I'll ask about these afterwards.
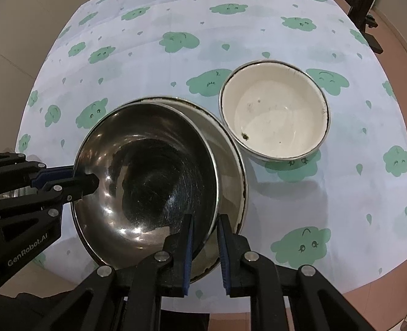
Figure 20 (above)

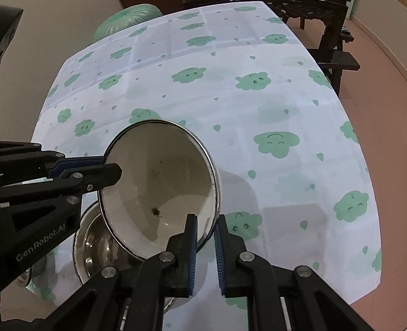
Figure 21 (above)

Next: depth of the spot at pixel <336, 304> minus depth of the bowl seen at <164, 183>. approximately -5.1 in
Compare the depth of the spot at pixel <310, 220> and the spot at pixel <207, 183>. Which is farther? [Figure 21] the spot at pixel <310, 220>
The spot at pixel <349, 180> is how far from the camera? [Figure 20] approximately 6.6 in
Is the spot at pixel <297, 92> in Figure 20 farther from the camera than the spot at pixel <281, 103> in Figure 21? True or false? false
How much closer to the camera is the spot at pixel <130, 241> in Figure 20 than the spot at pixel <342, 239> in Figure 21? 1.9 in
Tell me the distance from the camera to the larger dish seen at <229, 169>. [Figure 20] approximately 5.0 in
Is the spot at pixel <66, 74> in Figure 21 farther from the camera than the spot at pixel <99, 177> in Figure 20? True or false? true
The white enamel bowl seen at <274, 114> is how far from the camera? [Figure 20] approximately 7.8 in
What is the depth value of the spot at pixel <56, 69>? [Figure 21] approximately 29.5 in
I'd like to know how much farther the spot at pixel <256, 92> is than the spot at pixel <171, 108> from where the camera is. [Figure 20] approximately 3.1 in
